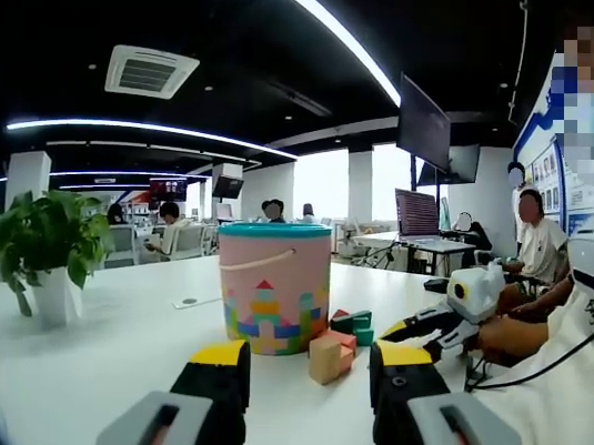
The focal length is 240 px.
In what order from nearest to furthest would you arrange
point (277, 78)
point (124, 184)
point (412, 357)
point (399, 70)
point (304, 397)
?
point (412, 357) < point (304, 397) < point (399, 70) < point (277, 78) < point (124, 184)

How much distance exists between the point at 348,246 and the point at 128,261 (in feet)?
12.538

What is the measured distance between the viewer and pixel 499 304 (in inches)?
9.05

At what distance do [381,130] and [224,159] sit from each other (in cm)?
413.7

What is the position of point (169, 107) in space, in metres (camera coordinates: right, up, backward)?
(-2.182, 2.020, -3.212)

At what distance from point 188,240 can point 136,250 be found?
26.54 inches

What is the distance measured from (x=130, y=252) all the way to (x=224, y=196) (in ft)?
5.689

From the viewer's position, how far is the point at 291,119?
14.143ft

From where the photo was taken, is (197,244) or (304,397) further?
(197,244)

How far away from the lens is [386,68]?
7.726 feet

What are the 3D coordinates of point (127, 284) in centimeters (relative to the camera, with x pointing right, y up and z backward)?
(-57.4, -19.3, -61.0)

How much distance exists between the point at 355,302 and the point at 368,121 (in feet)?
14.326

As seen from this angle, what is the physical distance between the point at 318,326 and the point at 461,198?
175.64 inches

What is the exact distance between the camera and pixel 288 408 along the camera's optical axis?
20.9cm

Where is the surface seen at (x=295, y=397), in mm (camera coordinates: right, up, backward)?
(-3, -216, -230)

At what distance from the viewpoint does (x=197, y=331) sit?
390 millimetres

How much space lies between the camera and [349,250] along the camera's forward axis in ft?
14.926

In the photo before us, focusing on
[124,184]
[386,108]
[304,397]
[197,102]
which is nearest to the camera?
[304,397]

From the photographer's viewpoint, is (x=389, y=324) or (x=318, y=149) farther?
(x=318, y=149)

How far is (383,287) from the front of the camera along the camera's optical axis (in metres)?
0.680

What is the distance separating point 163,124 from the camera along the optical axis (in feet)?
10.857

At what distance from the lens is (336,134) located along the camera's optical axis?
4.544m

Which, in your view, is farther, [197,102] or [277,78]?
[197,102]
